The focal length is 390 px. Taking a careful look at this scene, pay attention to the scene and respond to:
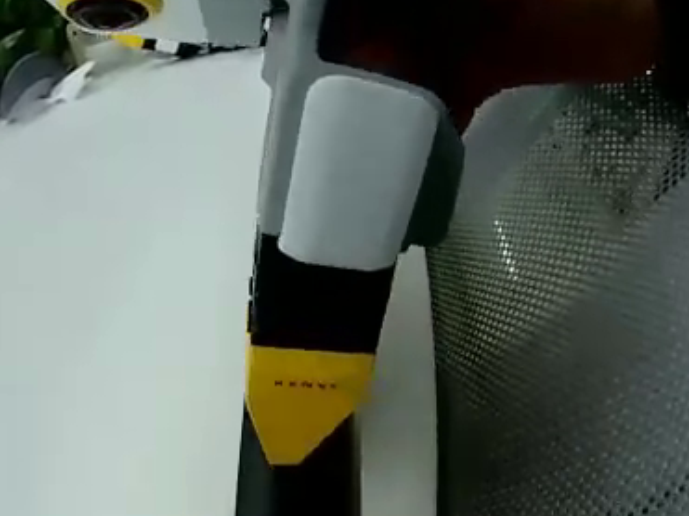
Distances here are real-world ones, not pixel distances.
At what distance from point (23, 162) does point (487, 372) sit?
41.5 cm

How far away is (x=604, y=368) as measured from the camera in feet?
0.357

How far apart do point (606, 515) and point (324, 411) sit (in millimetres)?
96

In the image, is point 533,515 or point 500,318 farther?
point 500,318

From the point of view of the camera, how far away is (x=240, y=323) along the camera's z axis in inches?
6.55

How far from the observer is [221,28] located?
0.096 m

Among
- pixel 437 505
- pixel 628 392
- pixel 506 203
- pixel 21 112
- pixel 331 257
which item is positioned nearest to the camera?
pixel 331 257

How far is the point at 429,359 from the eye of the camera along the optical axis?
0.533ft

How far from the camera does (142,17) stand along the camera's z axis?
0.258ft

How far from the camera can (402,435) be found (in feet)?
0.450

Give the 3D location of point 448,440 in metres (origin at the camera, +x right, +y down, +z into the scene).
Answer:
(0.044, 0.072, 0.143)

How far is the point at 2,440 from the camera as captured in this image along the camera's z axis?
0.107 m

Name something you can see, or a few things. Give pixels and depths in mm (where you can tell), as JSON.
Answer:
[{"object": "white table", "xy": [17, 379], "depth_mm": 130}, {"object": "yellow ring", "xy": [106, 0]}]

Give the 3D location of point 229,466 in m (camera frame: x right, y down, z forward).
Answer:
(-0.040, 0.074, 0.121)

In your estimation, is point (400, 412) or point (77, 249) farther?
point (77, 249)

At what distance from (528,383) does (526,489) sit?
0.040 meters

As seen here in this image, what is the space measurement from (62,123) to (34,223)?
20.5 centimetres

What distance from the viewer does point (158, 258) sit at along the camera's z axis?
19.2 cm
